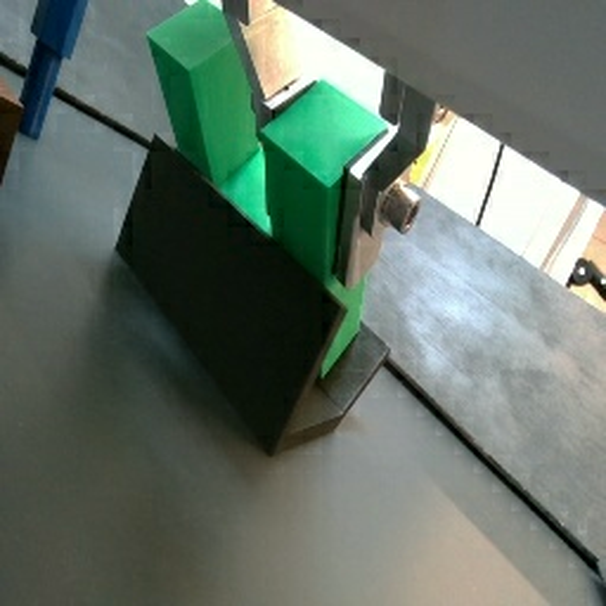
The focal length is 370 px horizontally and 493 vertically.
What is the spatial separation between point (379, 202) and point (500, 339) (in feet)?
1.02

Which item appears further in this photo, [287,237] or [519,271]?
[519,271]

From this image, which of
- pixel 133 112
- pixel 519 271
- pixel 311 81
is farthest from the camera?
pixel 133 112

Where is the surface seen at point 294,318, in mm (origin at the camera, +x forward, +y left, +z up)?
(133, 0, -3)

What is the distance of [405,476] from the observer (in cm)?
19.2

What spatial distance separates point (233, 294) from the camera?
5.81 inches

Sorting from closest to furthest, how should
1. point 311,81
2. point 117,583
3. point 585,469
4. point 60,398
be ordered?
1. point 117,583
2. point 60,398
3. point 311,81
4. point 585,469

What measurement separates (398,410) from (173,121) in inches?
8.21

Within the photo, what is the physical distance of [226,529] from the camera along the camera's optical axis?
3.82 inches

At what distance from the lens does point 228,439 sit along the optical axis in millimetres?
127

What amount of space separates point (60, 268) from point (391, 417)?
202 mm

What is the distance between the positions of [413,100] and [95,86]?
435 mm

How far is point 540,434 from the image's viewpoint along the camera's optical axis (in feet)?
1.02

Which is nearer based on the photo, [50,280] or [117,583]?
[117,583]

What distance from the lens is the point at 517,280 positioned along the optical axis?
39.9 cm

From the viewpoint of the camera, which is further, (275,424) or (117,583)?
(275,424)

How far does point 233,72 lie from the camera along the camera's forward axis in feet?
0.50

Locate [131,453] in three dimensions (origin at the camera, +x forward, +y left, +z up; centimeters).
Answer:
(9.7, 4.3, -2.9)

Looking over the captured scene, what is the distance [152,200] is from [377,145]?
0.364 ft

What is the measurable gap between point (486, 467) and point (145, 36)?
0.54 meters

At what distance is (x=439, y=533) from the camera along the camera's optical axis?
16.6cm

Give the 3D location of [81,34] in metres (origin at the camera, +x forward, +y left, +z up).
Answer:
(0.404, 0.236, 0.224)

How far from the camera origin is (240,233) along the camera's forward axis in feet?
0.48
